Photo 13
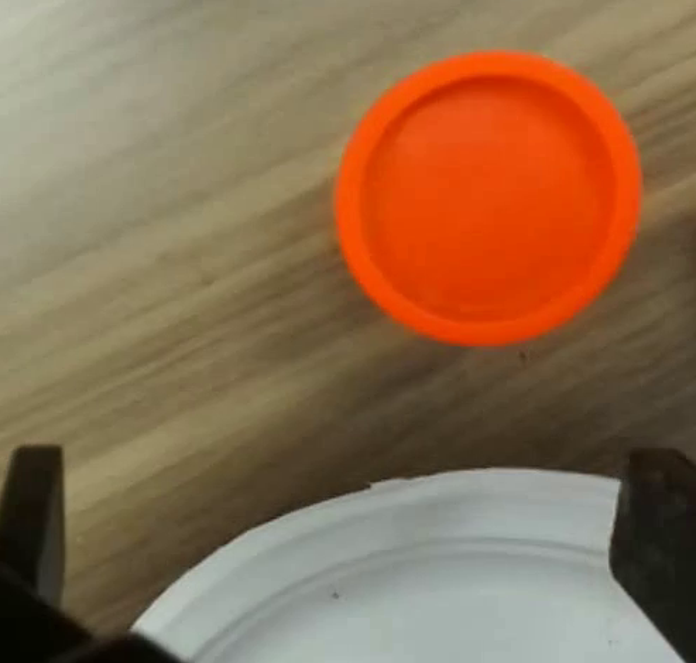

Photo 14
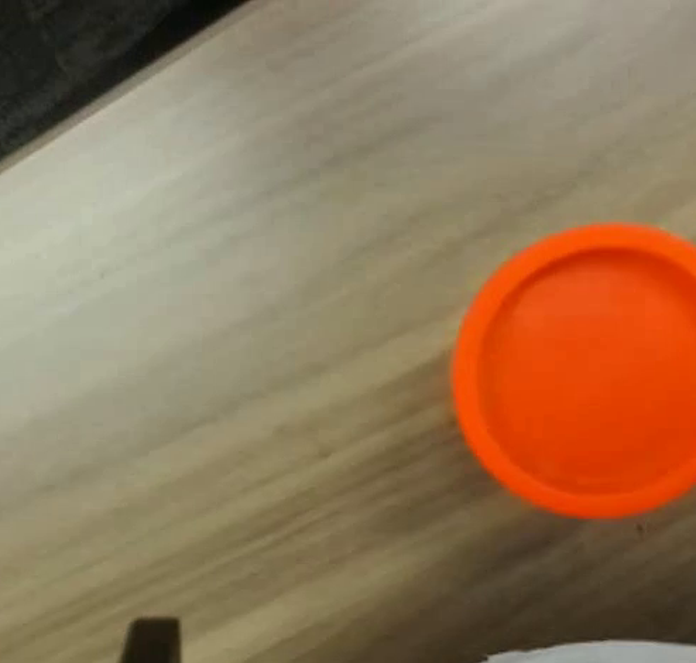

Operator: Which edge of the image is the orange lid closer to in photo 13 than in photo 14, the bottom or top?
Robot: top
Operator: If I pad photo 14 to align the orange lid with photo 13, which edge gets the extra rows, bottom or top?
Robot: bottom
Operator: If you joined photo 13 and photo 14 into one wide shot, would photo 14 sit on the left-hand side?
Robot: yes
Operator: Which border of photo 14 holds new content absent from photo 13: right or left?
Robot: left
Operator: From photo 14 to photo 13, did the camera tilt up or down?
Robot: down
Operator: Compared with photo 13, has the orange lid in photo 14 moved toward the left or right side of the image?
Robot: right
